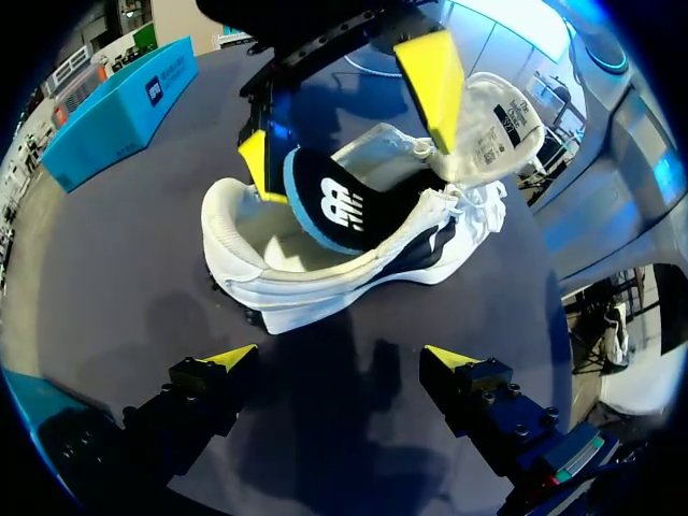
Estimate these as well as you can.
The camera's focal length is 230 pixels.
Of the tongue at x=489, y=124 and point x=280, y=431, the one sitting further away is point x=280, y=431.
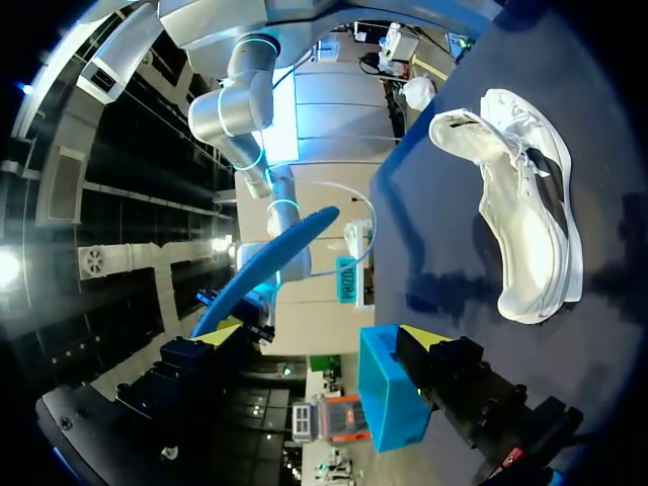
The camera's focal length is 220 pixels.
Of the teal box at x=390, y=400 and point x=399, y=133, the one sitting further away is point x=399, y=133.
